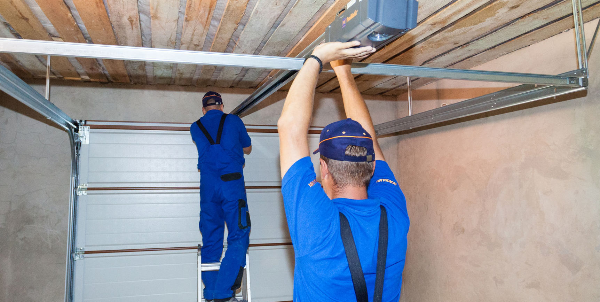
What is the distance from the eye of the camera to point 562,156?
3.13m

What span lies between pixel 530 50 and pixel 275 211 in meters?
3.15

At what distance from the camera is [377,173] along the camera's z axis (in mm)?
1715

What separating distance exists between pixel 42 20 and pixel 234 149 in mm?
1831

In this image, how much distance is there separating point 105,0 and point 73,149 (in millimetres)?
2300

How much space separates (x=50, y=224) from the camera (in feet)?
14.1

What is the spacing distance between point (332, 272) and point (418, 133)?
3.98 meters

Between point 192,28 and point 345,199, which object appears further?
point 192,28

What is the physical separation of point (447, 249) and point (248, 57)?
3496 mm

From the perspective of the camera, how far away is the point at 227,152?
3824 mm

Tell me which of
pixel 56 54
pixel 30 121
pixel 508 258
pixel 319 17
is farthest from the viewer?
pixel 30 121

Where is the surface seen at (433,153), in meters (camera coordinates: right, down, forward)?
(1.61, 0.03, 4.70)

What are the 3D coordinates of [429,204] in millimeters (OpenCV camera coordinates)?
(1578, 648, 4753)

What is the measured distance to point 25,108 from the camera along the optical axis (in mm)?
4341

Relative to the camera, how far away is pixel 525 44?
132 inches

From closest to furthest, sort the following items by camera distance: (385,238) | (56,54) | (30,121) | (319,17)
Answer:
(385,238), (56,54), (319,17), (30,121)

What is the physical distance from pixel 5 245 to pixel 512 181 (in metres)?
5.14

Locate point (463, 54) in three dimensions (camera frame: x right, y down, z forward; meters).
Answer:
(1.49, -0.87, 3.54)

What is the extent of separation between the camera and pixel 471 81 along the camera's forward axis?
4.06 metres

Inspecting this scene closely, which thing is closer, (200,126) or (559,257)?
(559,257)

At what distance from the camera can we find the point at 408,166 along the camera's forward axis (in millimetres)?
5184

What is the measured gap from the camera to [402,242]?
1.42 metres

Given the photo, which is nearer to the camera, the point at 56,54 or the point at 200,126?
the point at 56,54
